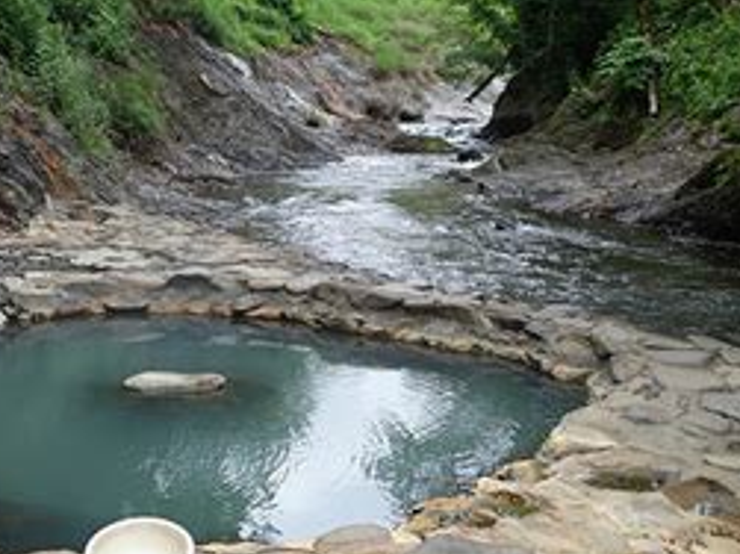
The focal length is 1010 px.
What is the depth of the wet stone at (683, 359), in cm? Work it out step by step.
Opposite edges: (646, 354), (711, 356)
Real span ≈ 32.4 cm
Apparent span = √((711 - 646)² + (356 - 354)²) = 65 px
Distance from the camera = focal length × real span / apparent span = 1010 × 32.4 / 65 = 503.4 cm
